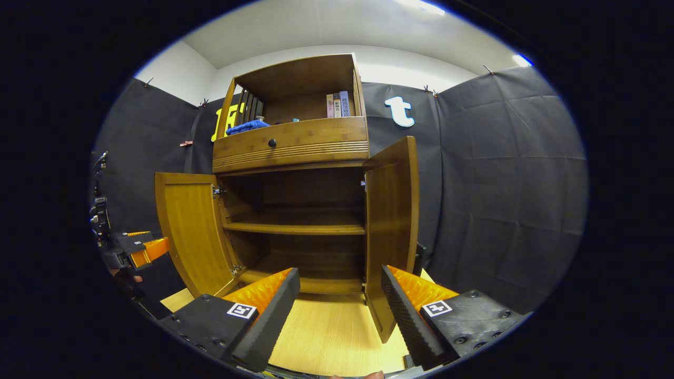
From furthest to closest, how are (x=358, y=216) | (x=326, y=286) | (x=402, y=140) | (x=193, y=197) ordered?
(x=358, y=216) → (x=326, y=286) → (x=193, y=197) → (x=402, y=140)

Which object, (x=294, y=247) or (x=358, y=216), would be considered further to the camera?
(x=294, y=247)

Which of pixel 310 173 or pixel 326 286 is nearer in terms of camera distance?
pixel 326 286

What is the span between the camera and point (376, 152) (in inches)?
41.43

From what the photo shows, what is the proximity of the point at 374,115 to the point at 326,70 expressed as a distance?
0.54 m

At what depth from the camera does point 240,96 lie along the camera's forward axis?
2.022 feet

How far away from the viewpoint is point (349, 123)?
18.82 inches

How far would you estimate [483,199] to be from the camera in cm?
73.7

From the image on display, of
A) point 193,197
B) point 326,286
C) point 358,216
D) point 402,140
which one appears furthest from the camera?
point 358,216

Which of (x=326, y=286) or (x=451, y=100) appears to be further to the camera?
(x=451, y=100)

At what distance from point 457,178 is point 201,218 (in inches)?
55.32

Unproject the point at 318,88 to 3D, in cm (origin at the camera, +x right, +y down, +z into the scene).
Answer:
(-11.1, -68.1, 78.4)

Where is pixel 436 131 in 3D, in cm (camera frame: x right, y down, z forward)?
(76.3, -55.1, 106.9)

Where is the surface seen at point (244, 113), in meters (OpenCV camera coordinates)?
(-0.482, -0.466, 0.680)

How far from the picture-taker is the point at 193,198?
0.40 m

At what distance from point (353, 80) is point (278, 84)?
15.70 inches

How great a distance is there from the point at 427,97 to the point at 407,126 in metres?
0.46

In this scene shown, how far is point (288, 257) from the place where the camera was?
2.795ft

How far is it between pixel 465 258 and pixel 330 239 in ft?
3.02

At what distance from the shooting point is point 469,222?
83.2cm

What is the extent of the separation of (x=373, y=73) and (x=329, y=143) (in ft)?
3.88

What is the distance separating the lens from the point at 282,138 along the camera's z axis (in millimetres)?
490

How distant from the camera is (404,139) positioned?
0.20 metres
